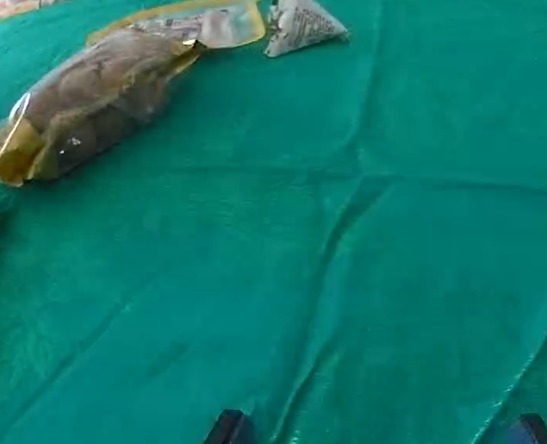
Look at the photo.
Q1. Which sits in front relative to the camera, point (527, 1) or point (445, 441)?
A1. The nearer one is point (445, 441).

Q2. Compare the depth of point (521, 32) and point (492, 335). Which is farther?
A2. The more distant is point (521, 32).

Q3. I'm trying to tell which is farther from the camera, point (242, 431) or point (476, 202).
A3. Point (476, 202) is the farther one.

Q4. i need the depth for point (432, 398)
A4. About 137 mm from the camera.

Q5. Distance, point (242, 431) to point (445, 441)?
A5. ~65 mm

